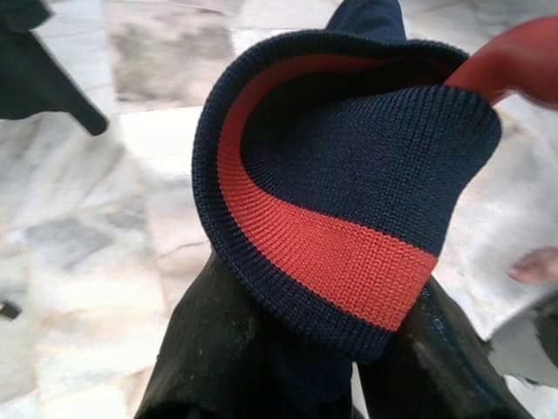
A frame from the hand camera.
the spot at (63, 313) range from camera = 67.7 cm
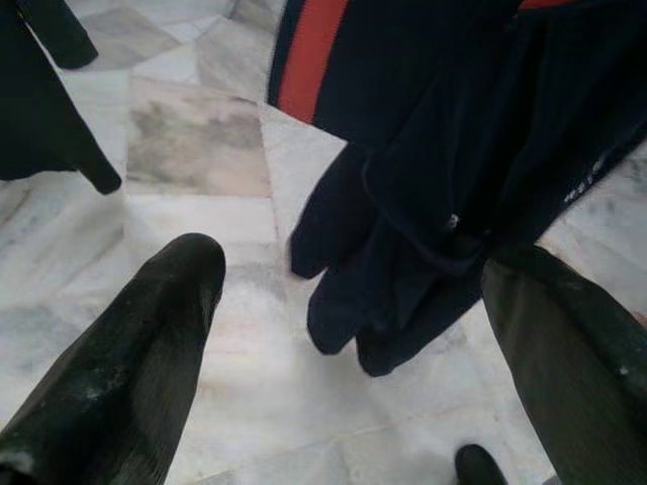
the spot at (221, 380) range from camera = 67.1 cm
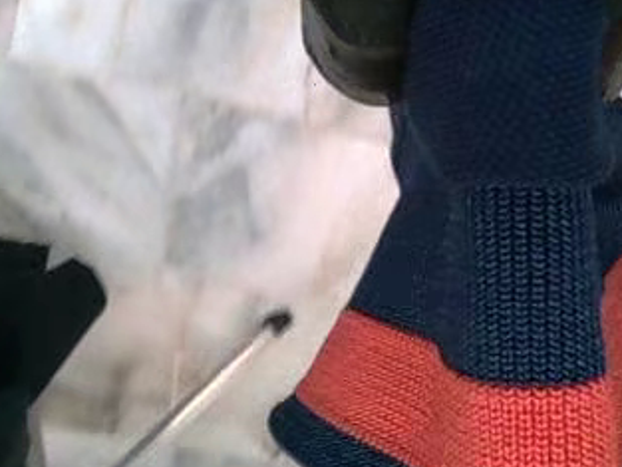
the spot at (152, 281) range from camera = 105.2 cm
